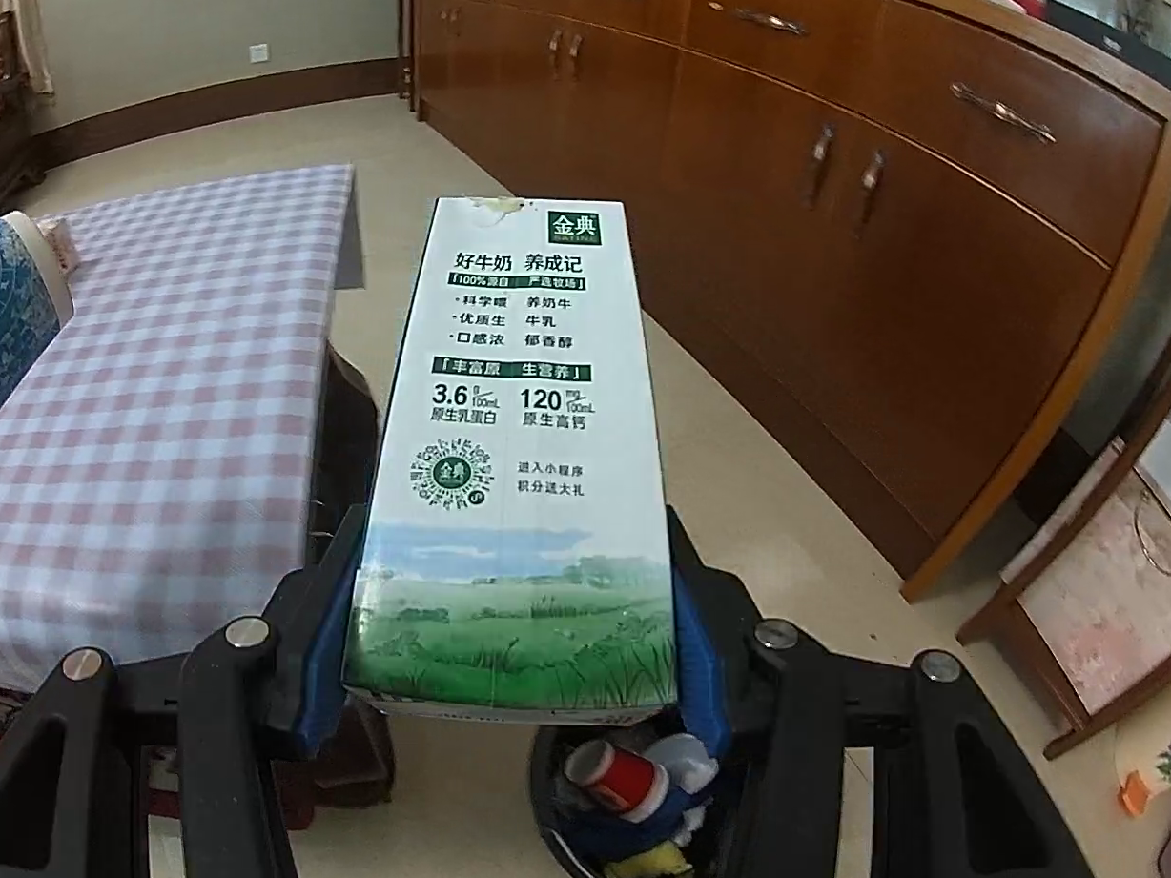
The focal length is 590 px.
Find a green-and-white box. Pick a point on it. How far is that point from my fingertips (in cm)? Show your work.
Where the fingertips would meet: at (512, 528), depth ≈ 12.9 cm
Green-and-white box: at (514, 577), depth ≈ 9.0 cm
Ahead = object depth - fingertip depth = 9.0 - 12.9 = -3.9 cm
Right of the fingertips ≈ 0.0 cm
Down from the fingertips ≈ -0.3 cm
Total distance = sqrt(ahead^2 + right^2 + down^2) = sqrt((-3.9)^2 + 0.0^2 + (-0.3)^2) = 3.9 cm
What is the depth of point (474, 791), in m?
0.50
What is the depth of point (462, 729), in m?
0.56
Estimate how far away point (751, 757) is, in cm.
6.0
